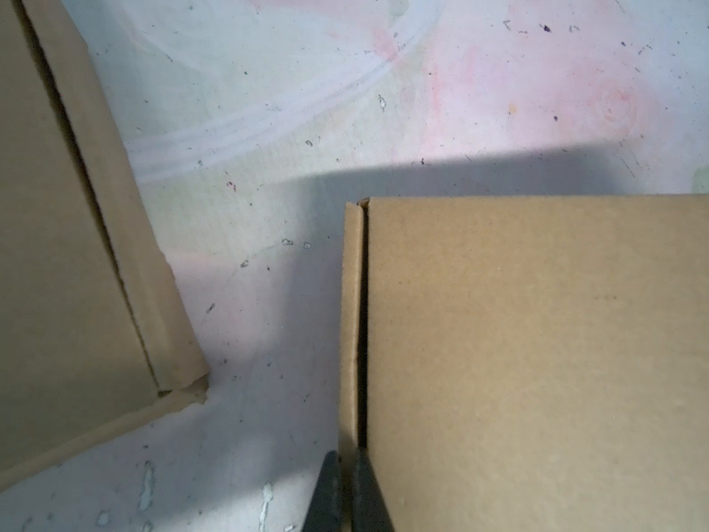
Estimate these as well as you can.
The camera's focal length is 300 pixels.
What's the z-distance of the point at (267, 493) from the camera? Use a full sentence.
The distance from the camera to the point at (267, 493) comes out to 11.7 cm.
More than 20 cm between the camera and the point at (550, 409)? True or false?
False
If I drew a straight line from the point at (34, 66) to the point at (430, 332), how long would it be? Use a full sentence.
Taking depth into account, the point at (34, 66) and the point at (430, 332) are 14.0 cm apart.
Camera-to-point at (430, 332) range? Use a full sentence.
The z-distance from the camera to the point at (430, 332) is 9.9 cm.
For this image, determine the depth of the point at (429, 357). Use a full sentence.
Measured from the camera, the point at (429, 357) is 9.7 cm away.
